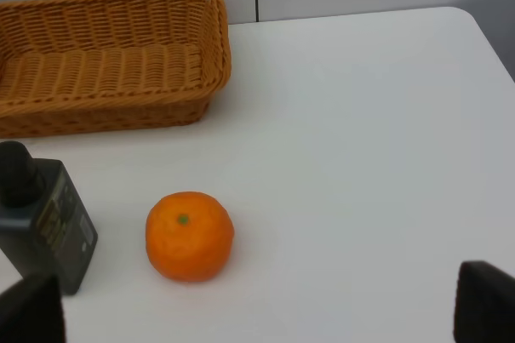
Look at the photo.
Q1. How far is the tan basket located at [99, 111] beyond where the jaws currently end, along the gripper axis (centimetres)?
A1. approximately 40.0 centimetres

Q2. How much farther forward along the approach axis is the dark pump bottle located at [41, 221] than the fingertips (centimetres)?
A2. approximately 22.0 centimetres

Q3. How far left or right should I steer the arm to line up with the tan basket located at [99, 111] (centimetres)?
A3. 14.6 centimetres left

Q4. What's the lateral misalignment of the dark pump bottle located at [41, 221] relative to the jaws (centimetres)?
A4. 14.4 centimetres left

